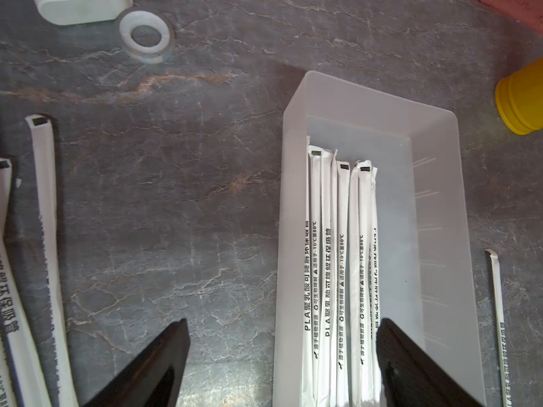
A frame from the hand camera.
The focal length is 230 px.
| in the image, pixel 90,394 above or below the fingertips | Below. |
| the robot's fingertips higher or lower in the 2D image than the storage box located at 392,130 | Lower. |
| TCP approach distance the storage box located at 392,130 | 21.6 centimetres. |
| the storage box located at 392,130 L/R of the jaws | Right. |
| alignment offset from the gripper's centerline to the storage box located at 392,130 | 13.4 centimetres to the right, then 3.6 centimetres up. |
